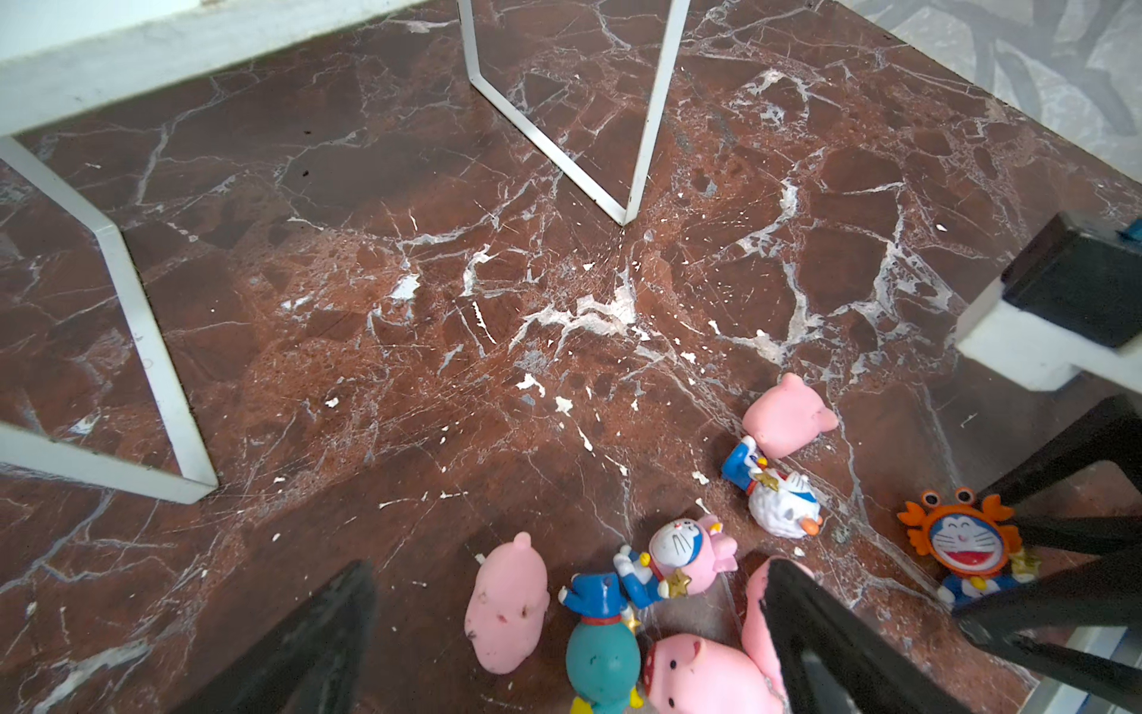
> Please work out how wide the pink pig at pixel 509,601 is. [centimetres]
2.9 centimetres
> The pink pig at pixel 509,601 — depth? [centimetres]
15.4 centimetres
